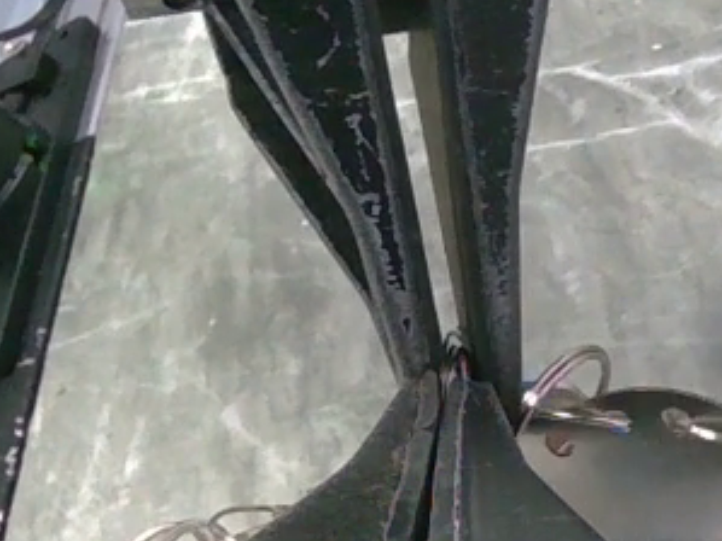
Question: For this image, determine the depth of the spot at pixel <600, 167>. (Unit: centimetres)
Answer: Around 28.4 centimetres

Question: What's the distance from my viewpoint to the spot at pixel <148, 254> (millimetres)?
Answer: Around 394 millimetres

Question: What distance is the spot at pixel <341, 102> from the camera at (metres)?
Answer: Around 0.137 metres

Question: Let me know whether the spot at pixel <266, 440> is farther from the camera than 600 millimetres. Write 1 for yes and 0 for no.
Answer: 0

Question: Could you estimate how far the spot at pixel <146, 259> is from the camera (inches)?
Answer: Around 15.5 inches

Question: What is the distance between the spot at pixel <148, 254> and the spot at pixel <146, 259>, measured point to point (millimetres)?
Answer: Around 2 millimetres

